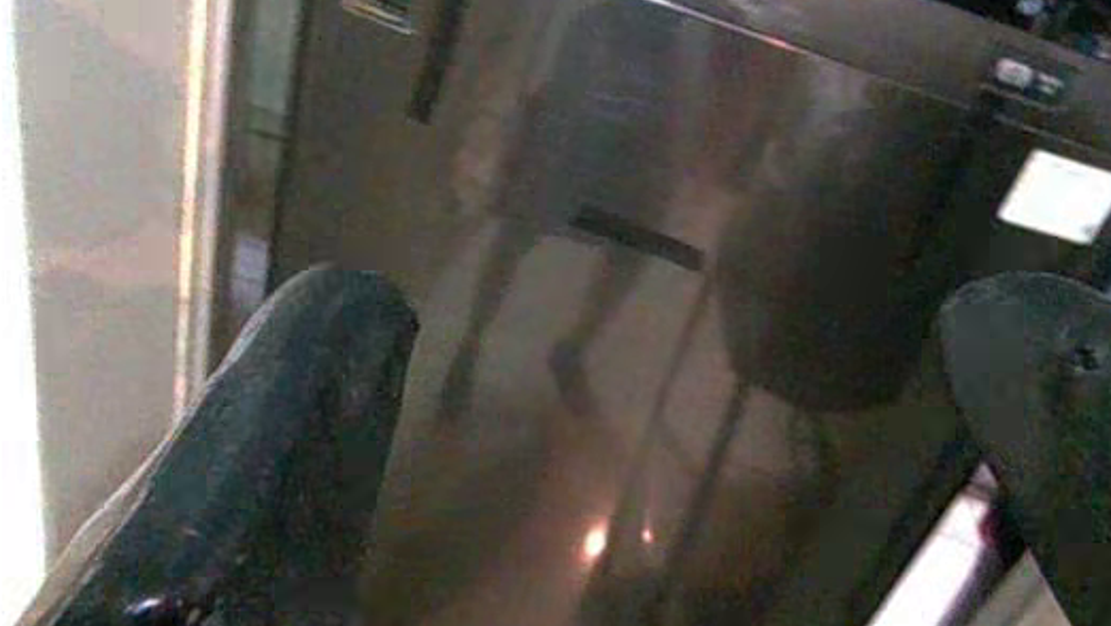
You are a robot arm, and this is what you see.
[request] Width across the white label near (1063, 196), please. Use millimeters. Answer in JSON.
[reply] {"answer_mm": 58}
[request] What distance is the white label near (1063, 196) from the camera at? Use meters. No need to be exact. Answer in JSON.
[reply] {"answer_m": 0.49}
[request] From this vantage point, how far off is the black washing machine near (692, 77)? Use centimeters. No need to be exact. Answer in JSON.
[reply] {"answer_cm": 49}
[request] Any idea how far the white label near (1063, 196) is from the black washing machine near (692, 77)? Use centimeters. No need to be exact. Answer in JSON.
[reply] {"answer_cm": 23}
